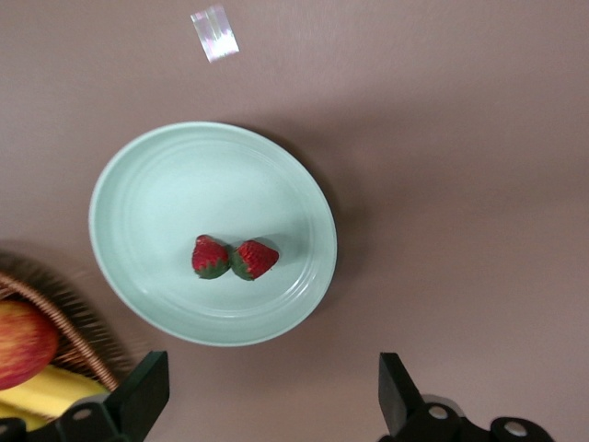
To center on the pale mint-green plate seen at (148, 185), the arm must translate left.
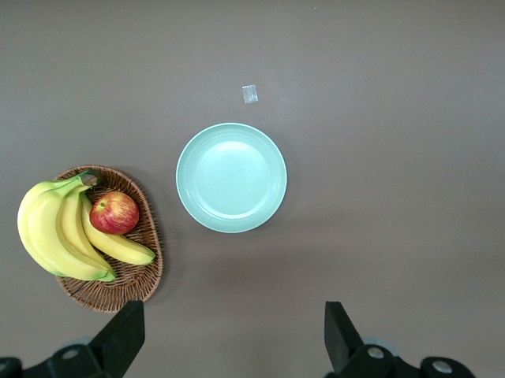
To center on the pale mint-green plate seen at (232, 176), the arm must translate left.
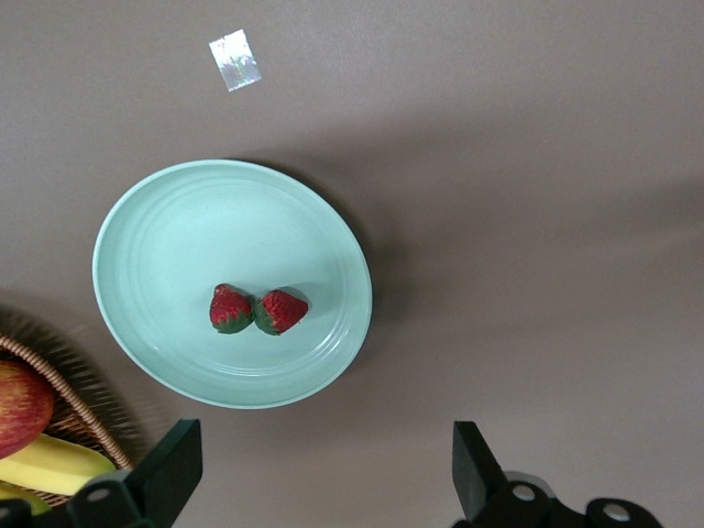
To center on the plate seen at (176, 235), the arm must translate left.
